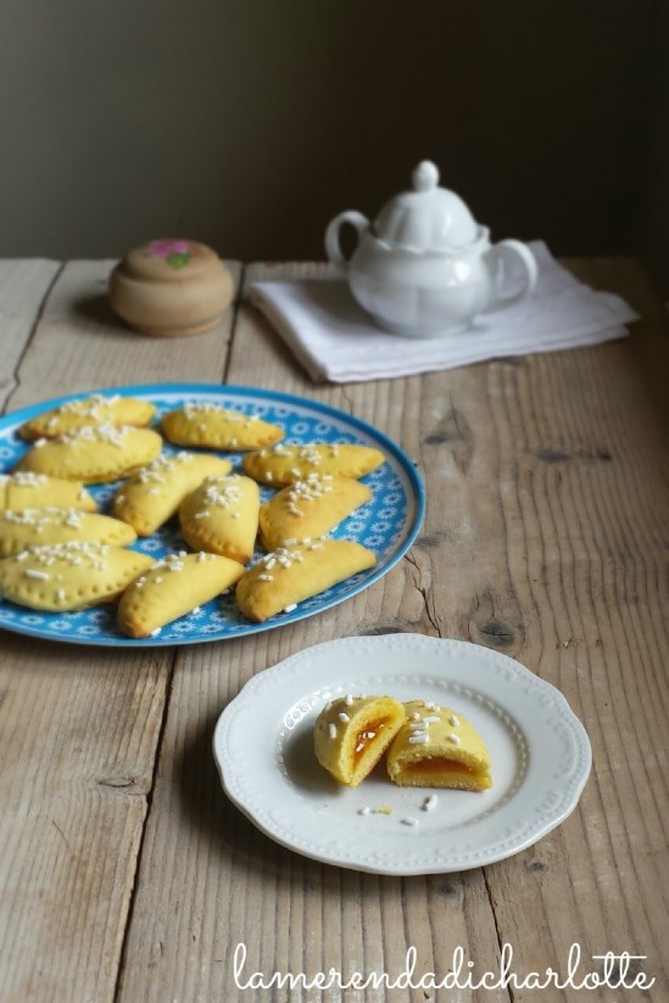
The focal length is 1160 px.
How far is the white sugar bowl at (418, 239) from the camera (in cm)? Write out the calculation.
Opposite edges: (382, 328), (519, 241)
True size ≈ 19.7 cm
Size in the image = sqrt((519 - 382)^2 + (328 - 241)^2) = 162 px
Distance from the camera = focal length * true size / size in the image = 1160 * 19.7 / 162 = 141.1 cm
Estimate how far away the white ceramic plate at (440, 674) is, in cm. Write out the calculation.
Opposite edges: (212, 755), (592, 755)
True size ≈ 25.3 cm
Size in the image = 592 - 212 = 380 px
Distance from the camera = focal length * true size / size in the image = 1160 * 25.3 / 380 = 77.2 cm
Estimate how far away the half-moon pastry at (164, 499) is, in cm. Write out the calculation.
Opposite edges: (125, 523), (211, 454)
True size ≈ 10.4 cm
Size in the image = sqrt((211 - 125)^2 + (523 - 454)^2) = 110 px
Distance from the camera = focal length * true size / size in the image = 1160 * 10.4 / 110 = 109.7 cm
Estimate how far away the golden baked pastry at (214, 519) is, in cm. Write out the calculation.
Opposite edges: (236, 474), (236, 561)
True size ≈ 7.8 cm
Size in the image = 561 - 474 = 87 px
Distance from the camera = focal length * true size / size in the image = 1160 * 7.8 / 87 = 104.0 cm
